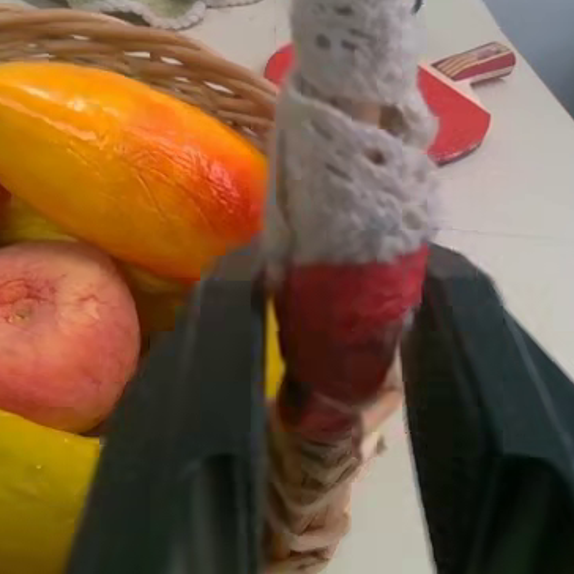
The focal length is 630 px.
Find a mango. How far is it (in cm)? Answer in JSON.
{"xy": [128, 166], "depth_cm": 17.0}
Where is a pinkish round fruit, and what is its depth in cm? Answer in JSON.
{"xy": [37, 327], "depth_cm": 15.8}
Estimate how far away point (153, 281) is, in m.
0.18
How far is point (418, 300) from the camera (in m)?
0.07
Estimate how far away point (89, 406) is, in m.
0.16
